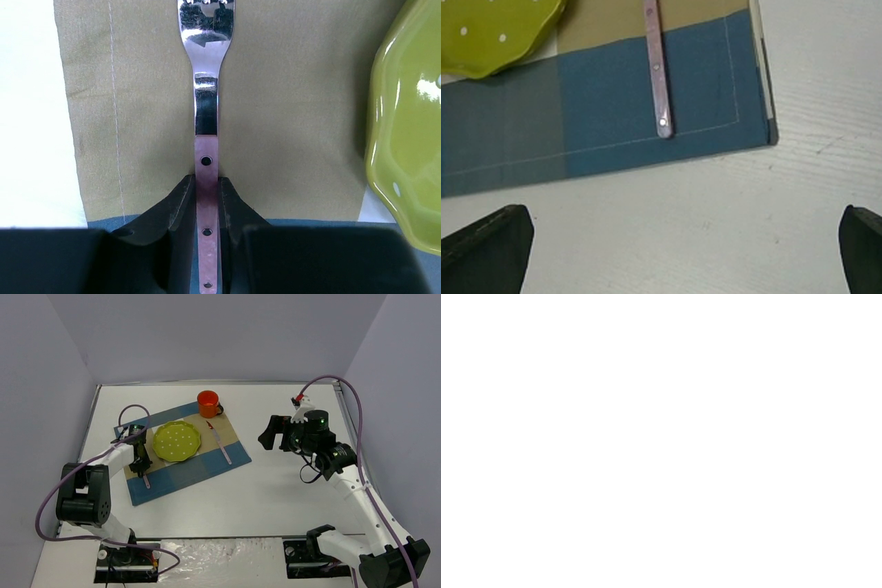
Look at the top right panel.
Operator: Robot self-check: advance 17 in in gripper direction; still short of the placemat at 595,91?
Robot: No
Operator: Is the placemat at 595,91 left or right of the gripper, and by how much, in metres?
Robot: 0.07 m left.
